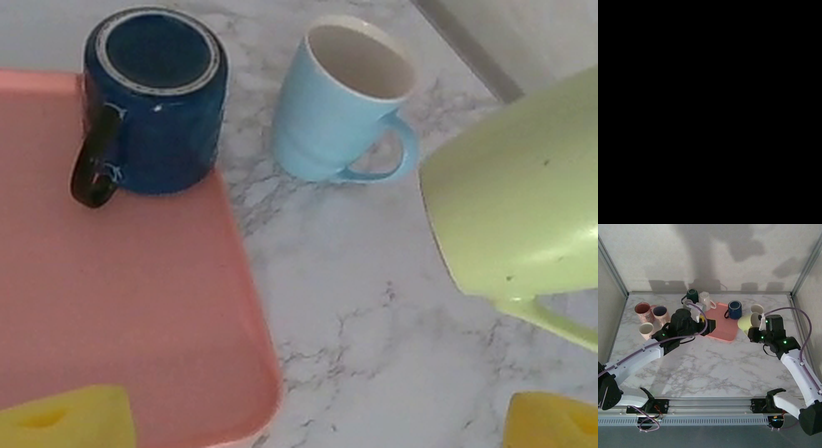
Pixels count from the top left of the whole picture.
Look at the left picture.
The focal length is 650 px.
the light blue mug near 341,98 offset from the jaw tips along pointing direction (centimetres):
33.2
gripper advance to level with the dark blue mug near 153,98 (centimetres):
27.8
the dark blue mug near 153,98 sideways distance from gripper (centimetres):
left 9.5
